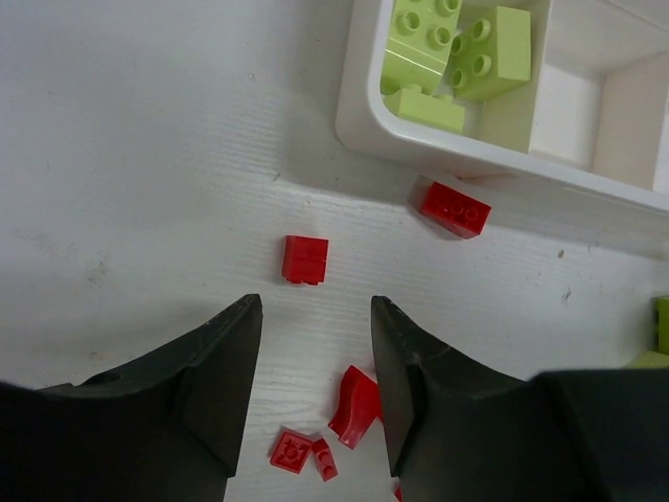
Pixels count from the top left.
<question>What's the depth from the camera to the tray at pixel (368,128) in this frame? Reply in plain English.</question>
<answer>Around 147 mm.</answer>
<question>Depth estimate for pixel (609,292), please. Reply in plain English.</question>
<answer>Depth: 265 mm.</answer>
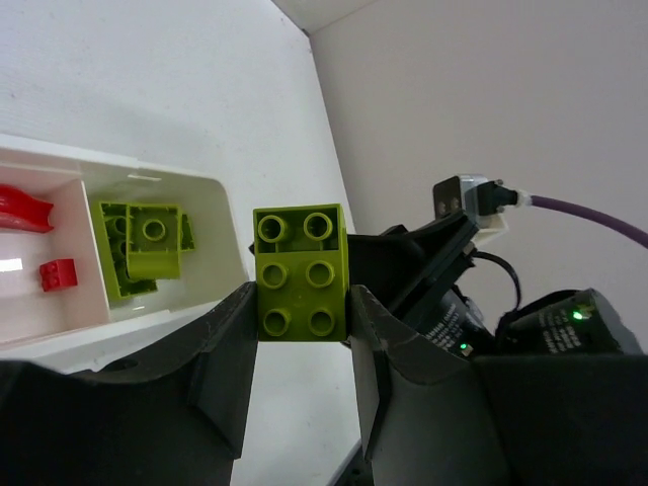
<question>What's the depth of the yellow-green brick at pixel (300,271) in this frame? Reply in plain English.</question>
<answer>Around 141 mm.</answer>
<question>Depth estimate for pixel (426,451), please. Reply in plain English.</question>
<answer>Depth: 55 mm.</answer>
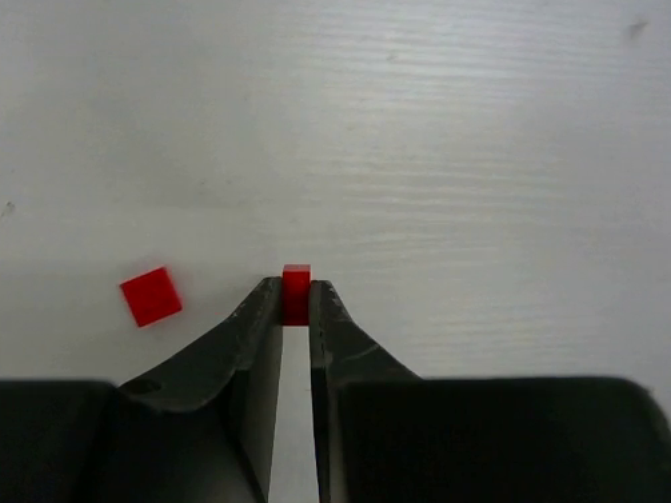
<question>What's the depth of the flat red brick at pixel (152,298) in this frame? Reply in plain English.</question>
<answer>Around 173 mm.</answer>
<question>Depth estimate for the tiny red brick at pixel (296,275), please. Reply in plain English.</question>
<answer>Depth: 154 mm.</answer>
